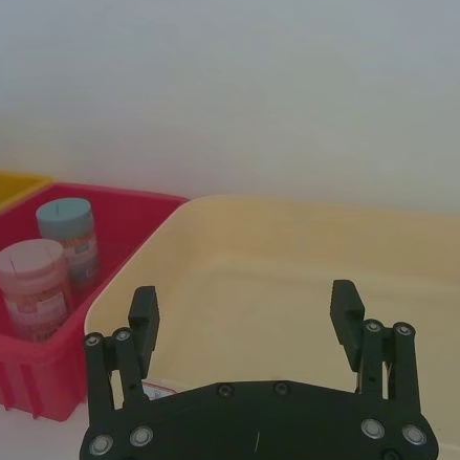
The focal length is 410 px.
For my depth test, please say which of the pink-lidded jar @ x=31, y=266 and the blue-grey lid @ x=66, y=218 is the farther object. Comparing the blue-grey lid @ x=66, y=218 and the pink-lidded jar @ x=31, y=266, the more distant object is the blue-grey lid.
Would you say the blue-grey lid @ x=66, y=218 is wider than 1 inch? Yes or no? Yes.
